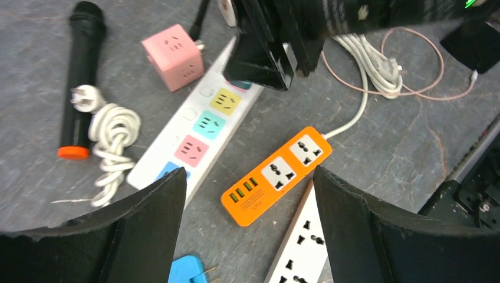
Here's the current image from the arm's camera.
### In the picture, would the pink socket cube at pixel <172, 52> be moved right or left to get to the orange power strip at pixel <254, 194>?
right

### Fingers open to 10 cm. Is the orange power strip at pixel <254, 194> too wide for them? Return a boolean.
False

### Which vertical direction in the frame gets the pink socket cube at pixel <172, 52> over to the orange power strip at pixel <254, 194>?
down

